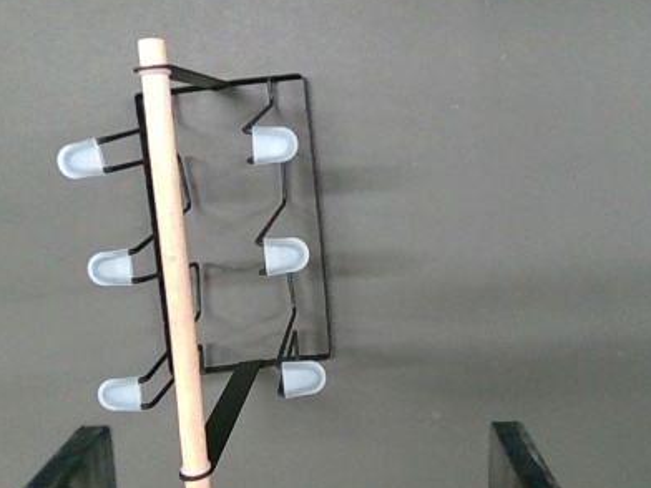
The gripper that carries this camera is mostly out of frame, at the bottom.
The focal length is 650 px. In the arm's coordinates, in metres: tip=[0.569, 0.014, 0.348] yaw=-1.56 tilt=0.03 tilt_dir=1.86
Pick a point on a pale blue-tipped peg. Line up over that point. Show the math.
Pale blue-tipped peg: at (284, 253)
Spot straight below the gripper: (344, 257)
Error right in the picture ≈ -0.029 m
Error up in the picture ≈ 0.026 m
Picture right, in the arm's axes = (cos(yaw), sin(yaw)) = (cos(-1.56), sin(-1.56)) = (0.011, -1.000)
Picture up, in the arm's axes = (-sin(yaw), cos(yaw)) = (1.000, 0.011)
Move = error right · picture right + error up · picture up = -0.029 · (0.011, -1.000) + 0.026 · (1.000, 0.011) = (0.026, 0.029) m
New position = tip + move = (0.569, 0.014) + (0.026, 0.029) = (0.595, 0.043) m
Distance to move = √(0.026² + 0.029²) = 0.039 m
Already lined up (within 0.02 m)? 0.039 ≥ 0.02, so no
